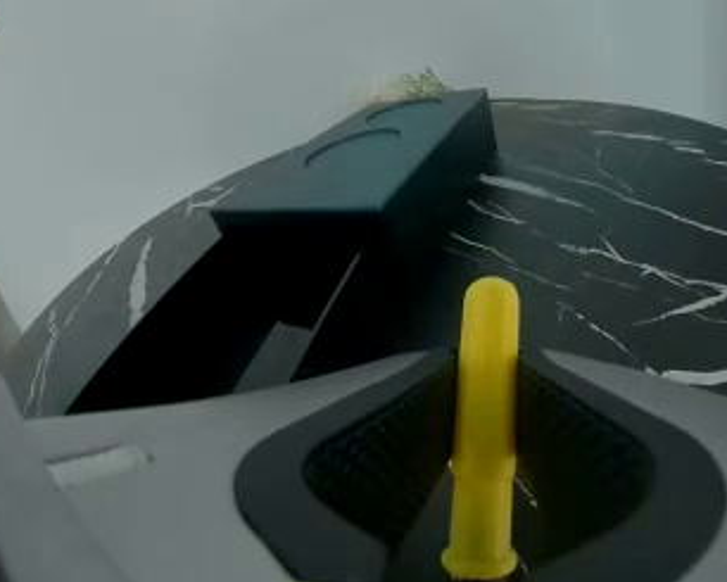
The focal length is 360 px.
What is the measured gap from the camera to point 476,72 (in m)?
0.506

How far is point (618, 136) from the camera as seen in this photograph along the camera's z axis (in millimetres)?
270

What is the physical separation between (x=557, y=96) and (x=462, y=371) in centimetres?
62.6

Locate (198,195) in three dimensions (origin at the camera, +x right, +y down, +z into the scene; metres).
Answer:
(-0.250, -0.127, 0.543)

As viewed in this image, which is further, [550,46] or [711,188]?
[550,46]

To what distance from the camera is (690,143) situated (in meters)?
0.213

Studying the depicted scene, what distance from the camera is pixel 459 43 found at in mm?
479

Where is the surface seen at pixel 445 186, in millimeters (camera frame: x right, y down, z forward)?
(54, -71, 238)

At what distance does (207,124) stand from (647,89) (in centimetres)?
84.3

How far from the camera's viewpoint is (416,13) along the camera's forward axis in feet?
1.493

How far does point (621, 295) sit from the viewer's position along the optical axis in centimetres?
15.8

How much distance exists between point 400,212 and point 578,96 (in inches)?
22.24

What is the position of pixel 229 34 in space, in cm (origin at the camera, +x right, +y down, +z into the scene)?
(-24.6, -38.2, 50.5)

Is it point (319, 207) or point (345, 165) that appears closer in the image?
point (319, 207)

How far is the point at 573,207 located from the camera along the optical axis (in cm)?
22.0

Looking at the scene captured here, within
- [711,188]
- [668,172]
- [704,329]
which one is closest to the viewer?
[704,329]

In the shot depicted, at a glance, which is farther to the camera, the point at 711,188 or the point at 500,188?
the point at 500,188

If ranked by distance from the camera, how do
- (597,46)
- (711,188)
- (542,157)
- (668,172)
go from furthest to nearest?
(597,46)
(542,157)
(668,172)
(711,188)

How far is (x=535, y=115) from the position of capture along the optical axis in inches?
15.01

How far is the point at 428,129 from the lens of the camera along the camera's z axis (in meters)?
0.250

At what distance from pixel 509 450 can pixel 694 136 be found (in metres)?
0.341

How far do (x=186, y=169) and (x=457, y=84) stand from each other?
0.521m

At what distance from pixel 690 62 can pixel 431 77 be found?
0.573 m
